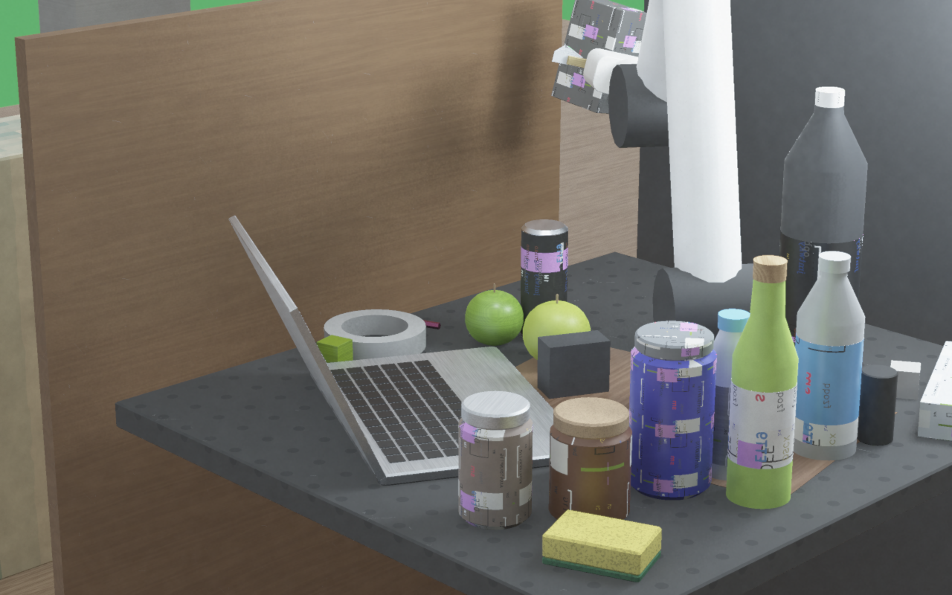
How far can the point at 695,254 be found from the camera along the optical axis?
1.971 metres

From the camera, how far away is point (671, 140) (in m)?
1.988

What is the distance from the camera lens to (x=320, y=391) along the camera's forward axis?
2.088 meters

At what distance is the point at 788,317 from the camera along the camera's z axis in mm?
2127

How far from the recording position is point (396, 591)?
8.543ft

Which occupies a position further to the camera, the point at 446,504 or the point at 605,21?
the point at 605,21

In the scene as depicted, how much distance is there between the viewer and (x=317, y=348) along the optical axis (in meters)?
1.796

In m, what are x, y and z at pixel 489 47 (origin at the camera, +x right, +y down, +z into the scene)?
(0.017, -0.316, 2.491)

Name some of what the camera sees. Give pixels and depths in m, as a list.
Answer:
- jar [494, 460]: 1.742 m
- cube [907, 378]: 2.072 m

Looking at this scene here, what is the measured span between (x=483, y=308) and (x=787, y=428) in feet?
1.655

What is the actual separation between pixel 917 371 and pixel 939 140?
1.046 ft

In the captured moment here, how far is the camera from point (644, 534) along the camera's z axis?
66.76 inches

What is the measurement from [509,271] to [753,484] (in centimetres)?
86.0

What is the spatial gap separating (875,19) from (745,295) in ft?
1.588

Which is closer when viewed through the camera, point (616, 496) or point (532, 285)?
point (616, 496)

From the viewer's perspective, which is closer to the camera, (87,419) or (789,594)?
(87,419)

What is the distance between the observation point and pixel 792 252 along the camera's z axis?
2.103 m

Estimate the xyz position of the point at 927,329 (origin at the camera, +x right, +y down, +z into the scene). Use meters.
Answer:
(0.532, 0.038, 2.317)
